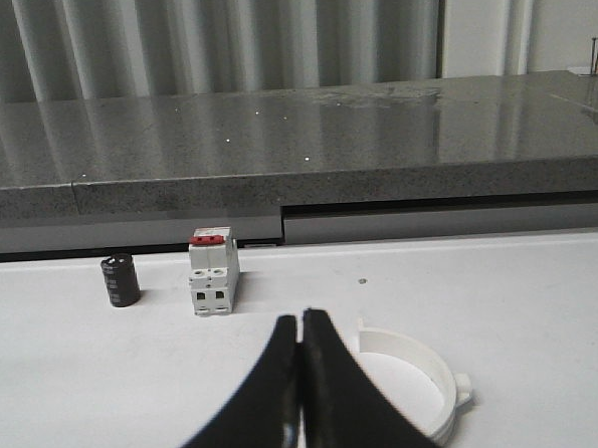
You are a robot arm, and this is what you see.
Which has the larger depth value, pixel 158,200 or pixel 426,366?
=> Pixel 158,200.
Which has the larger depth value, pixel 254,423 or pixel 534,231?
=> Pixel 534,231.
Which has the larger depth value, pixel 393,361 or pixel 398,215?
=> Pixel 398,215.
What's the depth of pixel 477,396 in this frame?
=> Around 0.366 meters.
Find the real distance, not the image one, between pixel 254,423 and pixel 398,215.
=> Around 0.539 meters.
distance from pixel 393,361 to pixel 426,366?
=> Around 0.028 meters.
